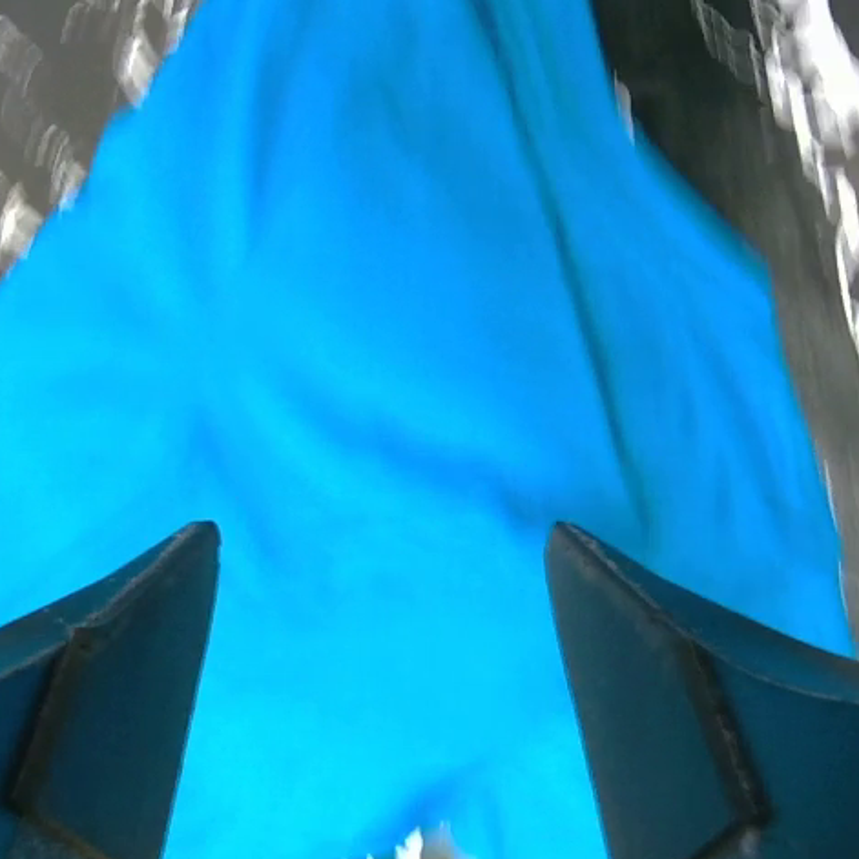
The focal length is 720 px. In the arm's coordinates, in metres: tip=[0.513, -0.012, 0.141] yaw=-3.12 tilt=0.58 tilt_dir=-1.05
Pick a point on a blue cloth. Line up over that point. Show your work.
Blue cloth: pixel (371, 305)
Spot straight below the gripper: (483, 382)
Gap right in the image ≈ -0.041 m
Gap up in the image ≈ 0.026 m
Image right, in the arm's axes = (cos(yaw), sin(yaw)) = (cos(-3.12), sin(-3.12)) = (-1.000, -0.022)
Image up, in the arm's axes = (-sin(yaw), cos(yaw)) = (0.022, -1.000)
Move = gap right × image right + gap up × image up = -0.041 × (-1.000, -0.022) + 0.026 × (0.022, -1.000) = (0.042, -0.025) m
New position = tip + move = (0.513, -0.012) + (0.042, -0.025) = (0.555, -0.037) m
Length of the move = √(0.042² + (-0.025)²) = 0.049 m
Lined up before moving (within 0.02 m)? 0.049 ≥ 0.02, so no
